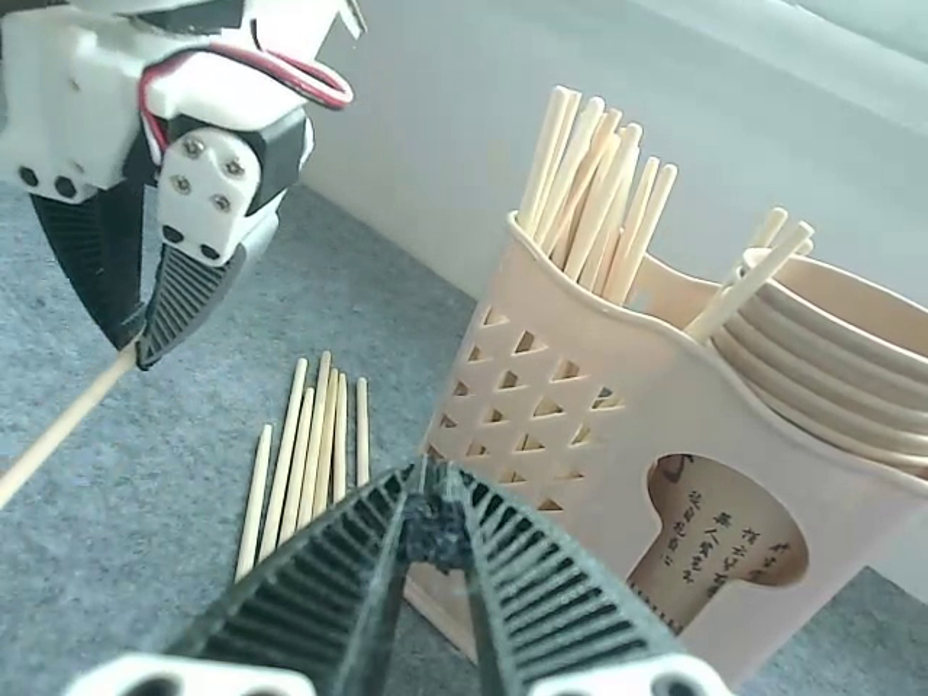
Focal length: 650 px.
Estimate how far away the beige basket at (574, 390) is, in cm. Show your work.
Physical span ≈ 13.4 cm
Edge pixels: (486, 300), (845, 582)
Span in the image = √((845 − 486)² + (582 − 300)²) = 457 px
Depth = focal length × physical span ÷ span in the image = 650 × 13.4 ÷ 457 = 19.1 cm
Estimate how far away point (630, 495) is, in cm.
20.5
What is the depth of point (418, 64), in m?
0.529
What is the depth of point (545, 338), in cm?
20.8
